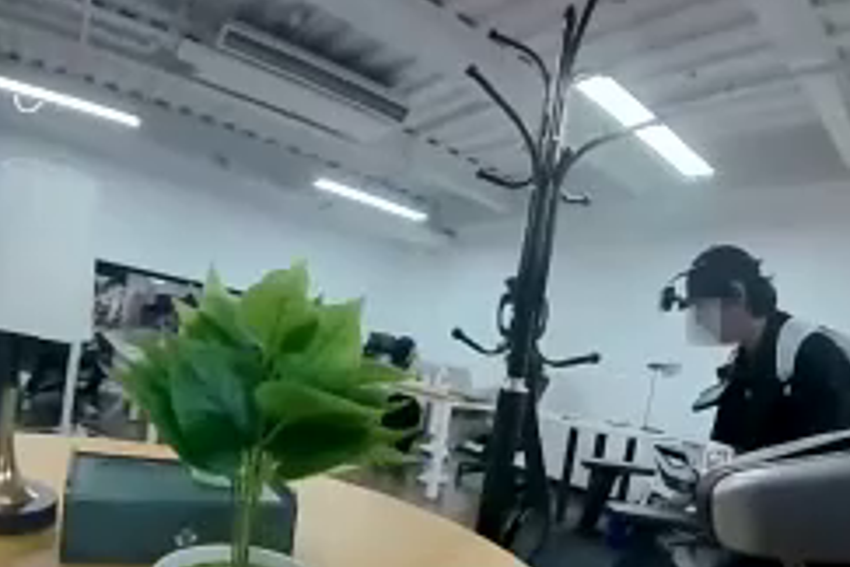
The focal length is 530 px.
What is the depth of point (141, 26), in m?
2.744
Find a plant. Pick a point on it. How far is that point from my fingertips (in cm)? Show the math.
Where the fingertips would meet: at (508, 564), depth ≈ 11.0 cm
Plant: at (253, 383), depth ≈ 28.1 cm
Ahead = object depth - fingertip depth = 28.1 - 11.0 = 17.1 cm
Right of the fingertips ≈ -13.0 cm
Down from the fingertips ≈ -1.9 cm
Total distance = √(ahead² + right² + down²) = √(17.1² + (-13.0)² + (-1.9)²) = 21.6 cm
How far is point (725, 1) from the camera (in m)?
2.296
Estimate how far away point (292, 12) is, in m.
2.976
